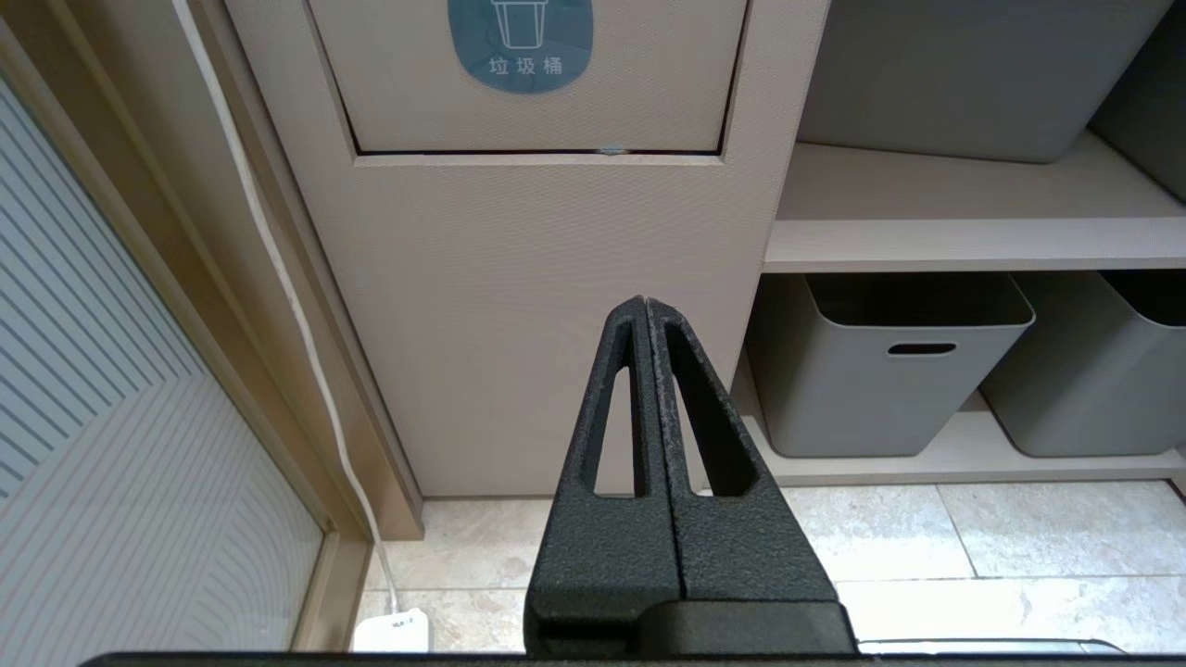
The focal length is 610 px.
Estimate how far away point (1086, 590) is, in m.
0.814
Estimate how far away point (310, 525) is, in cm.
70.7
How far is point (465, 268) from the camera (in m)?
0.563
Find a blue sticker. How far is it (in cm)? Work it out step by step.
Position in the image: (521, 38)
Opposite edges: (455, 46), (591, 46)
Size in pixels = 591 − 455 = 136 px
Actual size ≈ 9.6 cm
Depth = focal length × actual size / size in pixels = 610 × 9.6 / 136 = 43.1 cm
